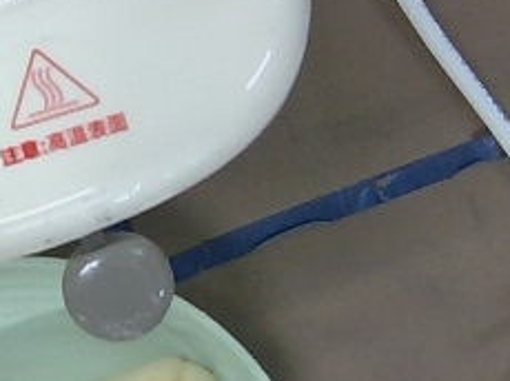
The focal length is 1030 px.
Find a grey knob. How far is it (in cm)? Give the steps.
Position in the image: (118, 284)
Edges: (63, 286), (171, 286)
Span in the image = 171 - 63 = 108 px
Actual span: about 2.3 cm
Depth = focal length * actual span / span in the image = 1030 * 2.3 / 108 = 21.9 cm
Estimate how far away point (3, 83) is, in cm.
19.4
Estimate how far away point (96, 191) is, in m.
0.198
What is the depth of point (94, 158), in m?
0.196
